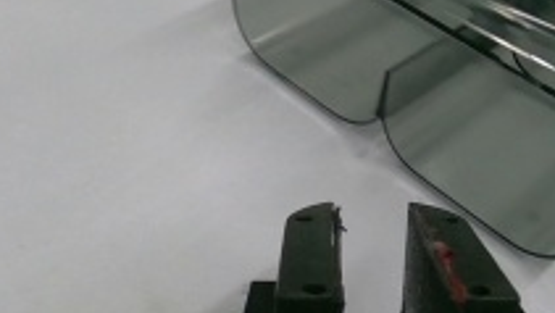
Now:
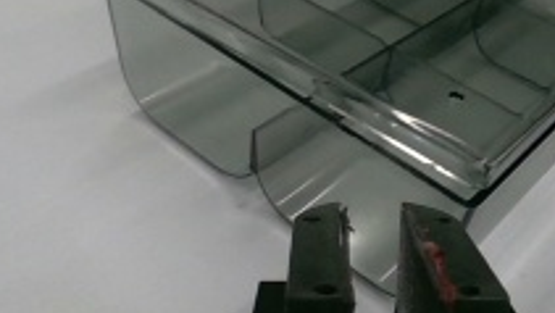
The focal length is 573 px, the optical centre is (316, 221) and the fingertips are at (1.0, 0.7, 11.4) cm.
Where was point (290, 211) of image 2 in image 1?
[416, 162]
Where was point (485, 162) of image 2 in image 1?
out of view
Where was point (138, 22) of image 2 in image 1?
out of view
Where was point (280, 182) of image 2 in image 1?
[408, 129]
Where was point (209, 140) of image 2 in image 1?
[329, 83]
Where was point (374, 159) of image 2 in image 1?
[523, 101]
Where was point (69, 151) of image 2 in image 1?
[179, 93]
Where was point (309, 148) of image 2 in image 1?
[445, 89]
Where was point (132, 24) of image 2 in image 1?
out of view
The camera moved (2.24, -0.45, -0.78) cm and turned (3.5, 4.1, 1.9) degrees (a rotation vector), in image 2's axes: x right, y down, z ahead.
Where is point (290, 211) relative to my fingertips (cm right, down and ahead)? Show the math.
In image 1: (416, 162)
Lens distortion: small
With the camera's turn undone = (416, 162) rotated by (-3.5, -4.1, -1.9) degrees = (372, 195)
Disparity in x = 372 - 290 = 82 px
Pixels from centre = 372 - 316 = 56 px
Depth = (focal length * move right - pixels from centre * move ahead) / disparity = (573 * 2.24 - 56 * (-0.78)) / 82 = (1283.52 - (-43.68)) / 82 = 1327.2 / 82 = 16.2 cm
Right of the camera = (x - centre x) * depth / focal length = (290 - 316) * 16.2 / 573 = -0.7 cm
Down from the camera = (y - centre y) * depth / focal length = (211 - 221) * 16.2 / 573 = -0.3 cm
Offset = (right, down, depth) - fingertips = (-0.7, -0.3, 16.2) - (1.0, 0.7, 11.4) = (-1.7, -1.0, 4.8) cm
Would closing now pinch that exact spot? no
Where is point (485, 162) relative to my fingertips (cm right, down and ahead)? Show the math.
In image 1: out of view, so can't triangulate
Depth ~ 11.9 cm
Right of the camera = (x - centre x) * depth / focal length = (485 - 316) * 11.9 / 573 = 3.5 cm
Down from the camera = (y - centre y) * depth / focal length = (162 - 221) * 11.9 / 573 = -1.2 cm
Offset = (right, down, depth) - fingertips = (3.5, -1.2, 11.9) - (1.0, 0.7, 11.4) = (2.5, -1.9, 0.5) cm
Would closing now pinch that exact spot? maybe
